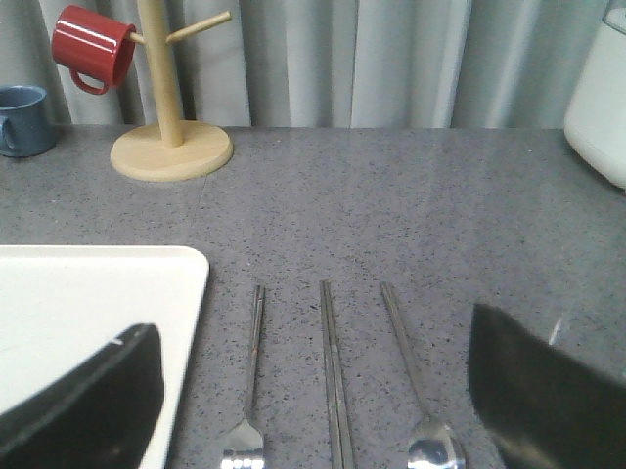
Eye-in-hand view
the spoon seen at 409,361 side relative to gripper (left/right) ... right
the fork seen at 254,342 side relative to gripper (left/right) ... left
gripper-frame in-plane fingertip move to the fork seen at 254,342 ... left 2 in, down 6 in
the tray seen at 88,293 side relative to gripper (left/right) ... left
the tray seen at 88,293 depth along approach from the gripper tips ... 10 in
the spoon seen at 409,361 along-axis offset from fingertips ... 8 in
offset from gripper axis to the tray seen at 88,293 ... left 8 in, down 5 in
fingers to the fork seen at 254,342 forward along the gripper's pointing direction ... 8 in
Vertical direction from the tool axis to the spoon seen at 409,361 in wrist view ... down
